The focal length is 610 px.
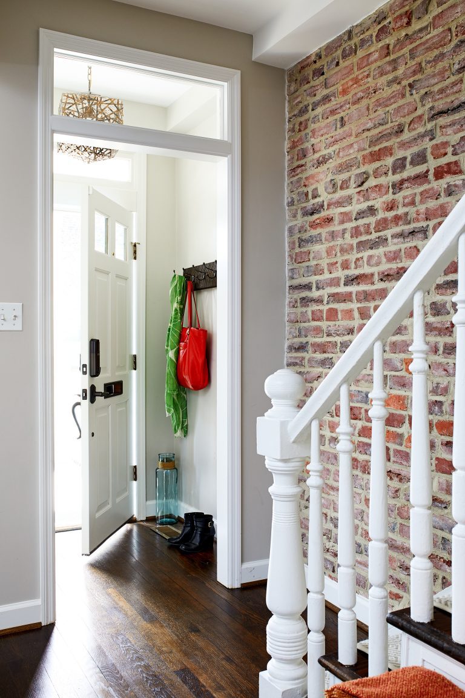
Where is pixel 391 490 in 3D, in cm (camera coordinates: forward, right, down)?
(246, 64, 57)

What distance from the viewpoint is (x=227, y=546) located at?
121 inches

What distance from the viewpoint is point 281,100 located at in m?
3.25

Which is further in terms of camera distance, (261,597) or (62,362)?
(62,362)

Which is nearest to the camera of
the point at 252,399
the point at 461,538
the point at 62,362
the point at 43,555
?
the point at 461,538

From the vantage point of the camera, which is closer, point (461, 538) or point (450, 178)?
point (461, 538)

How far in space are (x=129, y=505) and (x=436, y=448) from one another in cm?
251

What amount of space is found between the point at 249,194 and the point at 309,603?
2177 millimetres

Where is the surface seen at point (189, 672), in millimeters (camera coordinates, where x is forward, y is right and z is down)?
(2240, -159, 1187)

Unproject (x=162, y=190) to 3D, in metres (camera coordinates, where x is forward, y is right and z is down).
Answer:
(4.32, -0.50, -1.12)

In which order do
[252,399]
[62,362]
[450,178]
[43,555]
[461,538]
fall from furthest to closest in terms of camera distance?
1. [62,362]
2. [252,399]
3. [43,555]
4. [450,178]
5. [461,538]

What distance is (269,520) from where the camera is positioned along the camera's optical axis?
321 cm

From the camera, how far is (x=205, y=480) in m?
3.98

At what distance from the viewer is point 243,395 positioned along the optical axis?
124 inches

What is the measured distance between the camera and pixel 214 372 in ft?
12.8

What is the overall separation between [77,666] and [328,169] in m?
2.38

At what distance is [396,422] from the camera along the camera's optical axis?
2.46m

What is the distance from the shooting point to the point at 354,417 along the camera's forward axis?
2.71 meters

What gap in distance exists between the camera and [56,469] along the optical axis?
5148 millimetres

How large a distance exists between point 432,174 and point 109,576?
2.49 meters

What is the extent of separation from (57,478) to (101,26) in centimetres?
355

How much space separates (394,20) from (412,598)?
7.32ft

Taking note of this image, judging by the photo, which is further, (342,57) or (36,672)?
(342,57)
